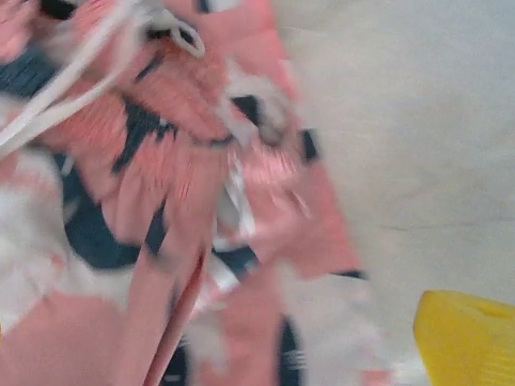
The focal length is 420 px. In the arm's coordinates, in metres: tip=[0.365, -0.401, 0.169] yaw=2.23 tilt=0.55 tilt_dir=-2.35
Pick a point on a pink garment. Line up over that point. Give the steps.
Pink garment: pixel (266, 314)
Spot straight below the gripper: (225, 244)
Gap right in the picture ≈ 0.021 m
Gap up in the picture ≈ -0.039 m
Picture right, in the arm's axes = (cos(yaw), sin(yaw)) = (cos(2.23), sin(2.23)) = (-0.612, 0.790)
Picture up, in the arm's axes = (-sin(yaw), cos(yaw)) = (-0.790, -0.612)
Move = gap right * picture right + gap up * picture up = 0.021 * (-0.612, 0.790) + (-0.039) * (-0.790, -0.612) = (0.018, 0.040) m
Goal = tip + move = (0.365, -0.401) + (0.018, 0.040) = (0.383, -0.361) m
Length of the move = sqrt(0.018^2 + 0.040^2) = 0.044 m
Lined up to begin with (within 0.02 m)? 0.044 >= 0.02, so no
